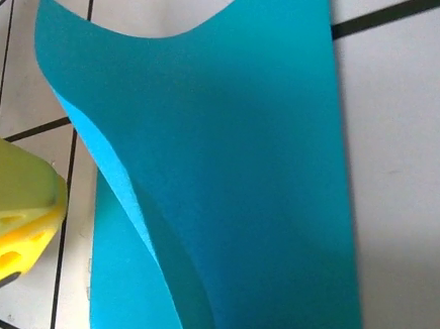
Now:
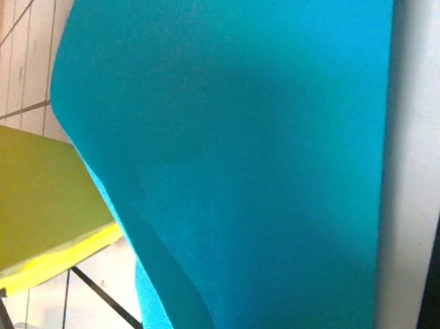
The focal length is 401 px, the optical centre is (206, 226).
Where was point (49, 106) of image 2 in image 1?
out of view
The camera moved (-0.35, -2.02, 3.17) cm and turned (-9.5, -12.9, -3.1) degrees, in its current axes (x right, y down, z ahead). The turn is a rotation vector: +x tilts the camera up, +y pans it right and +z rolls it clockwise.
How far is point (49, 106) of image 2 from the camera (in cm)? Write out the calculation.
Match in image 1: out of view, so can't triangulate
Depth ≈ 29.1 cm
